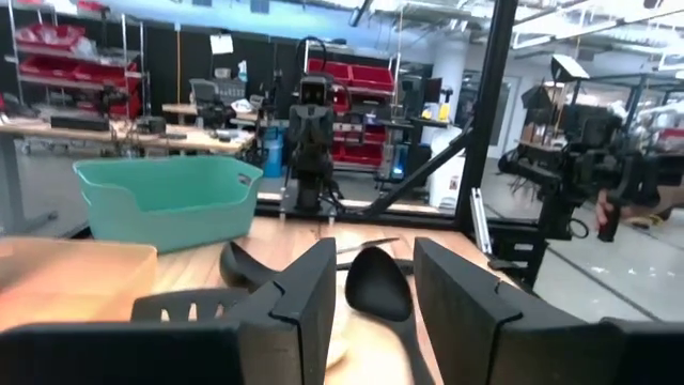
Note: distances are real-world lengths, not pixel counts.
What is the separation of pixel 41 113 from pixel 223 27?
3.47m

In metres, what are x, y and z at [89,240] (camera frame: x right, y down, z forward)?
(-0.414, 0.072, 0.555)

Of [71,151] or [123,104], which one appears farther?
[71,151]

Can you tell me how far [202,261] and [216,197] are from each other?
220mm

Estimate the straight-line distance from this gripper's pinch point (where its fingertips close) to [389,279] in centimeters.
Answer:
36.1

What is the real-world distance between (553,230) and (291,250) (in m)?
0.65

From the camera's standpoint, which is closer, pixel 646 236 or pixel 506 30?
pixel 506 30

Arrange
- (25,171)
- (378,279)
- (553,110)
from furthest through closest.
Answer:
(553,110)
(25,171)
(378,279)

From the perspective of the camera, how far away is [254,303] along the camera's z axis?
66 mm

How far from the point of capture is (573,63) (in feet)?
15.41

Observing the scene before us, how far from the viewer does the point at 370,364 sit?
14.46 inches

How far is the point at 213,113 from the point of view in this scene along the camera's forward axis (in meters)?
2.58

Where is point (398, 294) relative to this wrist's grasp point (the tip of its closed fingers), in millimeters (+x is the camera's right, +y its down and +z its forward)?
(59, 108, 336)

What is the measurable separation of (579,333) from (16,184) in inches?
128.16

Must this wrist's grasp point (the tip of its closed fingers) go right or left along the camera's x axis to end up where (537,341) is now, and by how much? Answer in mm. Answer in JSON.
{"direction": "right", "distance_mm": 17}

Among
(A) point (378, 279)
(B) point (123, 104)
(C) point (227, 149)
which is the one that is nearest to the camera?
(A) point (378, 279)

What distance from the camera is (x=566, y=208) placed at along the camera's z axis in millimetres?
821

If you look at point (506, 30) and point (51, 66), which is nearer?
point (506, 30)

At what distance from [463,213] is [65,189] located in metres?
3.80

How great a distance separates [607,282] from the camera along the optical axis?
2.73 metres

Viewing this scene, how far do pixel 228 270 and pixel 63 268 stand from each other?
0.20m

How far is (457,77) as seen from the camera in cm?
497.8

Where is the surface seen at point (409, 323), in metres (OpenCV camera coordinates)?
(0.080, 0.156, 0.421)

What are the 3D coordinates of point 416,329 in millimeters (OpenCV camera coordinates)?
(86, 161, 414)

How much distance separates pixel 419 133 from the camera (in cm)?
435.6

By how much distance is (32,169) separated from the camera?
12.098 ft

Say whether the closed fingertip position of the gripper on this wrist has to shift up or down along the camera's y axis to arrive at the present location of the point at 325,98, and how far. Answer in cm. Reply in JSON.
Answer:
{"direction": "up", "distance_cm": 18.7}
